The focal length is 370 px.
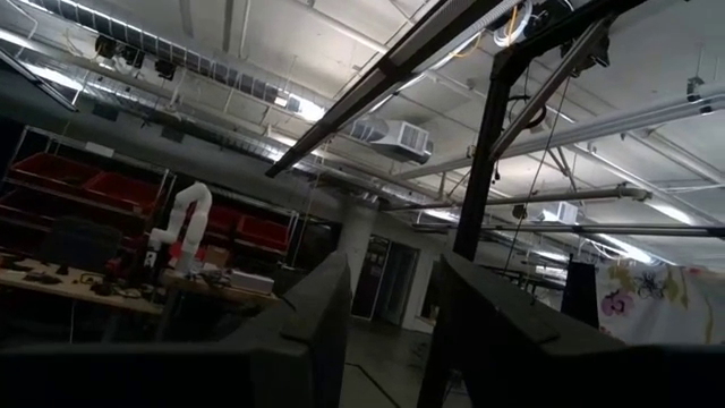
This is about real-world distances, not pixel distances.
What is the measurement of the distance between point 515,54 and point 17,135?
4.432 m

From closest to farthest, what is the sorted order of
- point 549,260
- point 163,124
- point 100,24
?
point 100,24
point 163,124
point 549,260

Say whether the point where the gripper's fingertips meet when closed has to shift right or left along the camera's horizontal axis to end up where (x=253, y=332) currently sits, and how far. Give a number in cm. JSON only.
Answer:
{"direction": "left", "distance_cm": 2.9}

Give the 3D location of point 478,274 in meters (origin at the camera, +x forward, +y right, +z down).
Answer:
(0.087, 0.027, 0.016)

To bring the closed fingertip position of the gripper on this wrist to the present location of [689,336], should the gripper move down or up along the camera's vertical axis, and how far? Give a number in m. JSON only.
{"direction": "down", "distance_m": 0.616}

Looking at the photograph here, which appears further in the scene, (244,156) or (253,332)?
(244,156)

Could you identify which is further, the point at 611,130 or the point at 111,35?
the point at 111,35

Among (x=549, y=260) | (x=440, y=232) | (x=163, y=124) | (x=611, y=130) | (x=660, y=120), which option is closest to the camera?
(x=660, y=120)

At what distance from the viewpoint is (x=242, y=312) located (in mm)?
2772

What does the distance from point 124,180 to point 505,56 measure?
3.867 meters

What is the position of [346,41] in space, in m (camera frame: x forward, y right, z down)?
(3.034, -0.156, -1.377)

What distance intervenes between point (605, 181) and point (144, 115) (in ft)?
17.590

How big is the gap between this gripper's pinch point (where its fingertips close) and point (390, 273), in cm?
581.4

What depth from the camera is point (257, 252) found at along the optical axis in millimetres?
3915

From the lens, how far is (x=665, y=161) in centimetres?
323.4

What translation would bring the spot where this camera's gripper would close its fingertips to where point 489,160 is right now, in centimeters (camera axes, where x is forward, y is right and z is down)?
(59.3, 23.0, -10.9)

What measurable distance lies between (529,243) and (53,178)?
5.684 metres

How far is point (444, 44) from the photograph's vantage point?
1488mm

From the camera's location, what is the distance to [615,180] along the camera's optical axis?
3697mm

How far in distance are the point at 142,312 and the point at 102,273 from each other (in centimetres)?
68.5

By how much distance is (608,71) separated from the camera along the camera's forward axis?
2.472m

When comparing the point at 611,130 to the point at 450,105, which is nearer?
the point at 611,130

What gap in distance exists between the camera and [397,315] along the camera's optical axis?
5.781 metres

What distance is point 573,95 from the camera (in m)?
2.776

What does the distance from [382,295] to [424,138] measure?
2.880 meters

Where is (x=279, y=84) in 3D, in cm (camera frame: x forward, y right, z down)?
(352.0, -82.4, -118.1)

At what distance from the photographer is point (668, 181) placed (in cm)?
354.7
